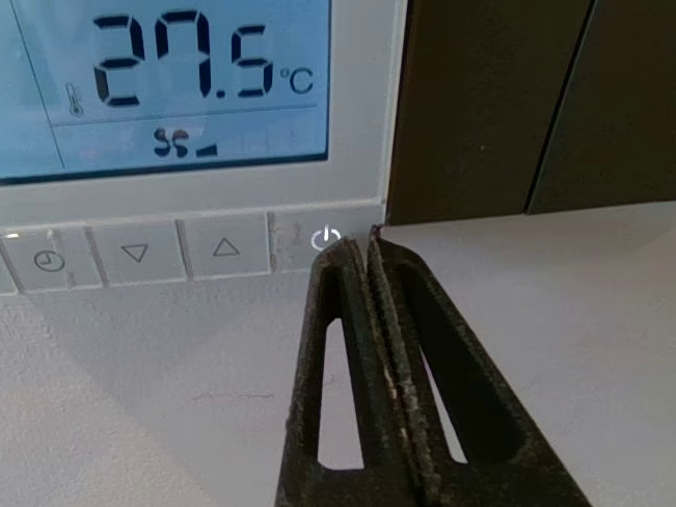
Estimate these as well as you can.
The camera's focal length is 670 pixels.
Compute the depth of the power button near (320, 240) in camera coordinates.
124 millimetres or so.
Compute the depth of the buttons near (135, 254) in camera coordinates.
118 millimetres or so.
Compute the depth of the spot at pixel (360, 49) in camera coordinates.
106 millimetres or so.
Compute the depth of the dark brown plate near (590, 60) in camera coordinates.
123 millimetres or so.
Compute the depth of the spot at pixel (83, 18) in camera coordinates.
94 millimetres or so.
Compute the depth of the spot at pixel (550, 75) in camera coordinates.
124 millimetres or so.
